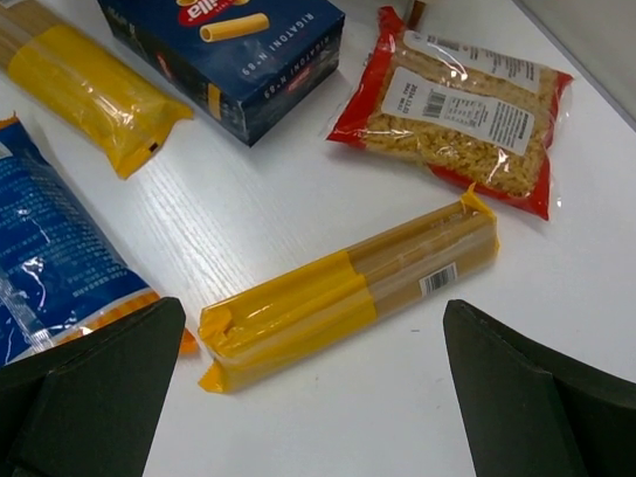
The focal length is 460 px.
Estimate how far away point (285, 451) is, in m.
0.367
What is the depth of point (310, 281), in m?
0.380
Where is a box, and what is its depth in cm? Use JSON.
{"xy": [244, 42], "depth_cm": 40.1}
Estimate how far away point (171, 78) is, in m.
0.442
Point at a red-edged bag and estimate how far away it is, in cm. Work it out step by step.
Position in the image: (461, 110)
Edge pixels: (364, 75), (550, 144)
Span in pixels = √((550 - 364)² + (144 - 75)²) = 198 px
Physical span ≈ 19.3 cm
Depth = focal length × physical span / span in pixels = 460 × 19.3 / 198 = 44.8 cm
